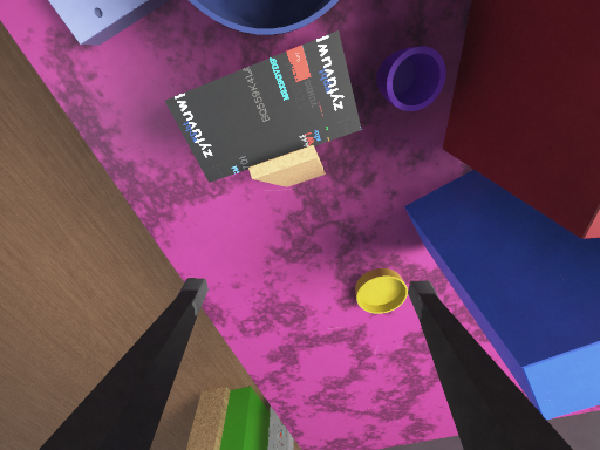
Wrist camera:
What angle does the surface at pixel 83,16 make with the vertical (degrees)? approx. 90°
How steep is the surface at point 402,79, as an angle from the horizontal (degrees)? approx. 0°
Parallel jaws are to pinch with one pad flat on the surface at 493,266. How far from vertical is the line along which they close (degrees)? approx. 90°
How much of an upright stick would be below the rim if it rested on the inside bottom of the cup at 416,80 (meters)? approx. 0.048 metres
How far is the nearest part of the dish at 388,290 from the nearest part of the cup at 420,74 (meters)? approx. 0.219 metres
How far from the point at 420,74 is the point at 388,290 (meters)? approx. 0.284 metres
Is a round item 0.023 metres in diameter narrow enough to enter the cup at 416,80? yes
